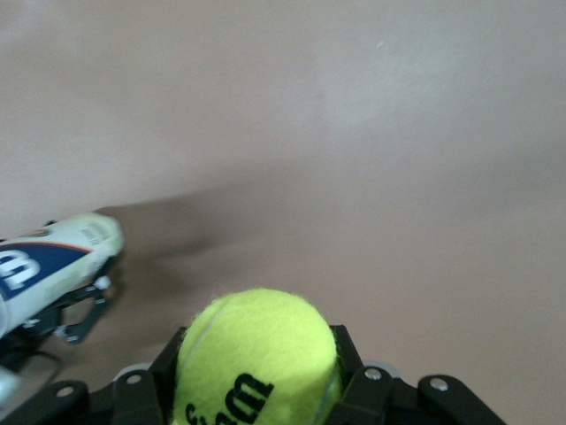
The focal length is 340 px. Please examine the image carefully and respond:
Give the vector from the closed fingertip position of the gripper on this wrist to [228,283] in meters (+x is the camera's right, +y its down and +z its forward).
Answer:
(-0.068, 0.038, 0.316)

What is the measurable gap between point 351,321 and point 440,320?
128 millimetres

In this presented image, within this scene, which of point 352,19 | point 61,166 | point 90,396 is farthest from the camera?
point 61,166

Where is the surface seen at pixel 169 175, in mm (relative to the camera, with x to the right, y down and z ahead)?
(-151, -50, 447)

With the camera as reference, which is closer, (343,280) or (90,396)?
(90,396)

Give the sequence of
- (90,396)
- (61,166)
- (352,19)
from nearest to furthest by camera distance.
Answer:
(90,396)
(352,19)
(61,166)

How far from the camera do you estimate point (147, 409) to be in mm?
89

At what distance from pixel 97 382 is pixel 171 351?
50.3 centimetres

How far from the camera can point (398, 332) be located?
49.2 cm

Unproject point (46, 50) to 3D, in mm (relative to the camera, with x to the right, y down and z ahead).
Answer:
(-291, -199, 414)

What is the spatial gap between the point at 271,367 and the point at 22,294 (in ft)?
0.930

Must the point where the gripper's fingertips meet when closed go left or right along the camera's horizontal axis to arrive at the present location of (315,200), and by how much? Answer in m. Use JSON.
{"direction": "right", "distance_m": 0.051}

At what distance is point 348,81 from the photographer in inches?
16.43

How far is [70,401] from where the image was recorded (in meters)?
0.100

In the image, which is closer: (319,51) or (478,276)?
(319,51)

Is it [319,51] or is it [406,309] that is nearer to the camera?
[319,51]

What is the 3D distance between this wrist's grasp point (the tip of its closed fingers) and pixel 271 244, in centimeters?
30.3

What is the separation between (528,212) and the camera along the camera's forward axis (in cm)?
44.9

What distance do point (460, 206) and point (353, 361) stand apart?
15.47 inches

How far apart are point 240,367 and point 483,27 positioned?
46.8 cm

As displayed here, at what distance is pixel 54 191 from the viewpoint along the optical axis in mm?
454

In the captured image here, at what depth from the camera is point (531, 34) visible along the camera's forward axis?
402mm

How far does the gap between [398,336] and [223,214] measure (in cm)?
30.5

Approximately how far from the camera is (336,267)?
47.1 cm

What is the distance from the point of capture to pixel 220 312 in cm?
12.8

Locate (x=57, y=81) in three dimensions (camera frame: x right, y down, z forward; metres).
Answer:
(-0.284, -0.165, 0.422)

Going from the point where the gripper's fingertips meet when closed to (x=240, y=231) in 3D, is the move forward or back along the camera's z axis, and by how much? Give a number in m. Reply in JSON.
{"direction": "forward", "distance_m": 0.298}
